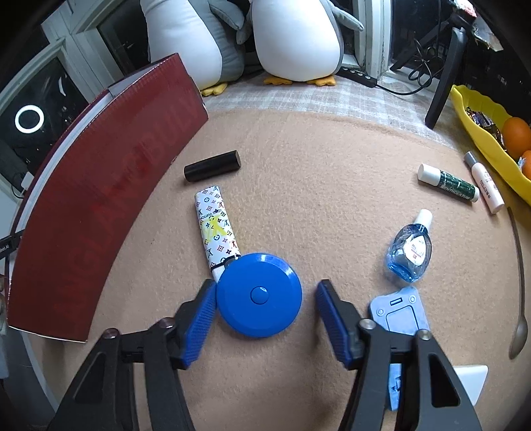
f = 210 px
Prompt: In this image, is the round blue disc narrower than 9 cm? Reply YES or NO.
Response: YES

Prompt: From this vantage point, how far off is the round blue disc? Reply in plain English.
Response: Along the camera's viewing axis, the round blue disc is 11.1 cm out.

